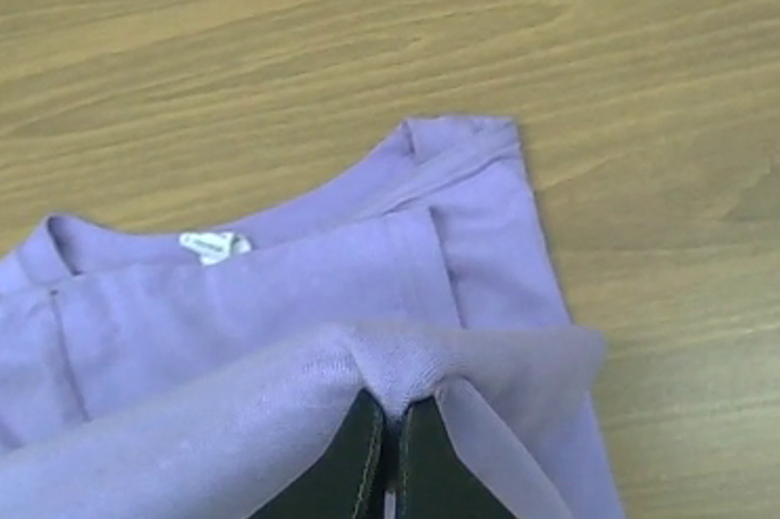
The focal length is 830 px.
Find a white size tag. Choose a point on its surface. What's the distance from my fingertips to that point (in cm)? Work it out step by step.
Where the fingertips would meet: at (396, 410), depth ≈ 14.9 cm
White size tag: at (221, 244), depth ≈ 36.7 cm
Forward = object depth − fingertip depth = 36.7 − 14.9 = 21.8 cm
Right of the fingertips ≈ -8.7 cm
Down from the fingertips ≈ -4.4 cm
Total distance = √(forward² + right² + down²) = √(21.8² + (-8.7)² + (-4.4)²) = 23.9 cm
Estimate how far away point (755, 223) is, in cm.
32.9
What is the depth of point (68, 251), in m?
0.38
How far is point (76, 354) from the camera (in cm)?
36.3
